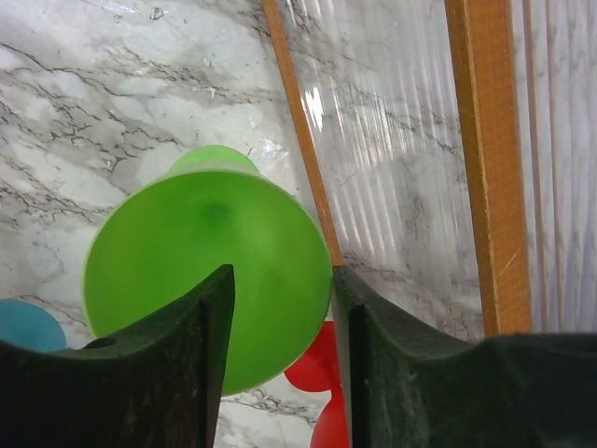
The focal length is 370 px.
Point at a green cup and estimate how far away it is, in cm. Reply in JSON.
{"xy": [210, 215], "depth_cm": 14.7}
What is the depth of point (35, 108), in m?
0.238
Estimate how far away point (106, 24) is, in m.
0.234
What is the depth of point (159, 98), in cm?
25.3
